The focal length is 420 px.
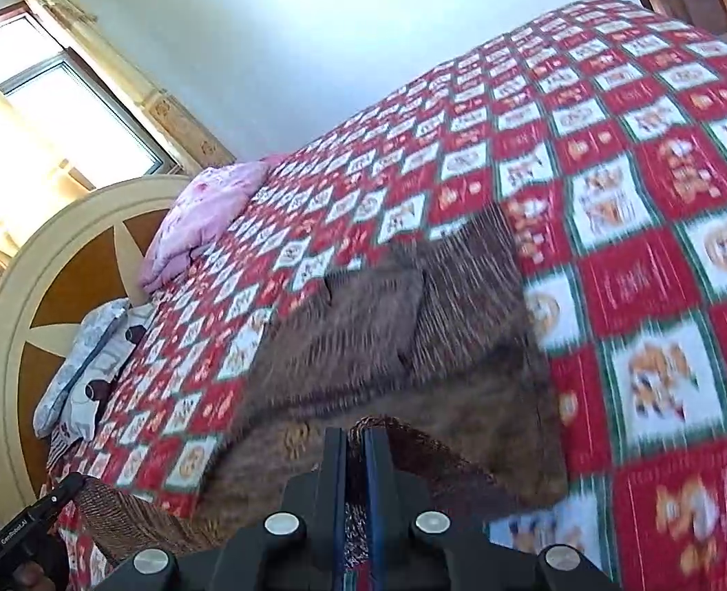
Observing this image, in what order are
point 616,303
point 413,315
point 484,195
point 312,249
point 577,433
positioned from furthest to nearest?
1. point 312,249
2. point 484,195
3. point 413,315
4. point 616,303
5. point 577,433

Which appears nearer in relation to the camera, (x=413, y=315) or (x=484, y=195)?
(x=413, y=315)

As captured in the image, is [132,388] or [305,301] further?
[132,388]

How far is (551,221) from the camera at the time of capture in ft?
1.34

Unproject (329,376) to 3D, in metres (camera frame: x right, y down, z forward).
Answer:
(-0.035, 0.084, 0.432)

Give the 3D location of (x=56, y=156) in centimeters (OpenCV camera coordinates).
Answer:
(-124.1, -59.8, 131.3)

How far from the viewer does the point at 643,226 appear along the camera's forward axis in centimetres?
31.5

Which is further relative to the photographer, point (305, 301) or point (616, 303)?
point (305, 301)

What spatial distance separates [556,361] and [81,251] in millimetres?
1586

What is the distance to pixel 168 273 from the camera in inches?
53.54

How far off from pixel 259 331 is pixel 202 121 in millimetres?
1942

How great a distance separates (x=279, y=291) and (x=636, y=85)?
0.68 metres

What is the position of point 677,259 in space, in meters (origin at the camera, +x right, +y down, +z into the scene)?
(0.252, -0.034, 0.268)

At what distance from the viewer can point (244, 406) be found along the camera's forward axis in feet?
1.67

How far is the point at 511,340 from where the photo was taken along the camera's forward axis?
313mm

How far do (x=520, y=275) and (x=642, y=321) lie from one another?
5.10 inches

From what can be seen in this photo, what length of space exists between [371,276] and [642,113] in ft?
1.41

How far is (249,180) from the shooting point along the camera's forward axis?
147.1 cm

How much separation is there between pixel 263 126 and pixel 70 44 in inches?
47.09

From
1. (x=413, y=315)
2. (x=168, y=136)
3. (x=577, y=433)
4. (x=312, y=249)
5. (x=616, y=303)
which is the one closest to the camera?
(x=577, y=433)

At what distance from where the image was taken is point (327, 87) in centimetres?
192.8

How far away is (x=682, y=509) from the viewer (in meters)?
0.16

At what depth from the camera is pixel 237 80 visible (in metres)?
1.96
